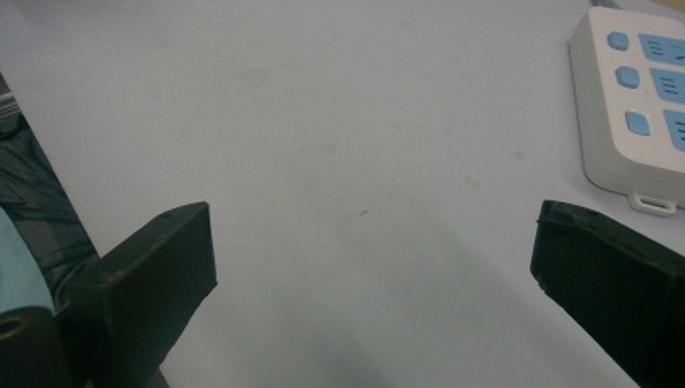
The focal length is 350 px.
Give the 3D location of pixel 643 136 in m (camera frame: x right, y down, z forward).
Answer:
(0.173, -0.033, 0.199)

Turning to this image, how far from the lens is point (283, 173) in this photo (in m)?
0.211

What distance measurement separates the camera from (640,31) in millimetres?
259

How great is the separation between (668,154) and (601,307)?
17.7 cm

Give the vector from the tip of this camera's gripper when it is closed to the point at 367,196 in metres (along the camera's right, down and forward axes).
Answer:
(0.006, -0.007, 0.091)

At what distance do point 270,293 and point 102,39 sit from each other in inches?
10.18

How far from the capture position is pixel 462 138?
23.3 centimetres

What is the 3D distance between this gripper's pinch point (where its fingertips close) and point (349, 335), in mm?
74

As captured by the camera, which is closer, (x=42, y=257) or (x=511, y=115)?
(x=42, y=257)

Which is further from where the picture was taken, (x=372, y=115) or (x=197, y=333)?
(x=372, y=115)

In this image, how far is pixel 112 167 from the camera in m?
0.209

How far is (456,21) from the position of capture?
0.312 meters

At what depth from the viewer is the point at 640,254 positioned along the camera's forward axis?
0.218ft

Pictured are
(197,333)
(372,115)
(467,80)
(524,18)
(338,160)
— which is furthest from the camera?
(524,18)

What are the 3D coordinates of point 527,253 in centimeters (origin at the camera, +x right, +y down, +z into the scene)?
(10.0, 3.1, 18.7)

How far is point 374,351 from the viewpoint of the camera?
0.156m

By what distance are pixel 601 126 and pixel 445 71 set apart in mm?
112

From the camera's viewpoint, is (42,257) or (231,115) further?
(231,115)

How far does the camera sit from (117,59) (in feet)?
0.874

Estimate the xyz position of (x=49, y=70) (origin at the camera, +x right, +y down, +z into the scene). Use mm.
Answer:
(-215, -92, 256)

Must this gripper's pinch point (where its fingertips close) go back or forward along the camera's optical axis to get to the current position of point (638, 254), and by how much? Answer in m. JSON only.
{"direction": "back", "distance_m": 0.046}

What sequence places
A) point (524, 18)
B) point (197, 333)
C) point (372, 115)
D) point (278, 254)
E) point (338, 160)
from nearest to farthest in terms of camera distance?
point (197, 333) < point (278, 254) < point (338, 160) < point (372, 115) < point (524, 18)

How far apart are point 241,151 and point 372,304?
0.402 ft

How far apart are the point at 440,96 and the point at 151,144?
19.9 centimetres

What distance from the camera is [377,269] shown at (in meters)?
0.179

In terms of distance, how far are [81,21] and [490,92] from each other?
33.8cm

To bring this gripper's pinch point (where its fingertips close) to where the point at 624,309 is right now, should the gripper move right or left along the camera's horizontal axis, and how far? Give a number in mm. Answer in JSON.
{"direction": "right", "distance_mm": 48}
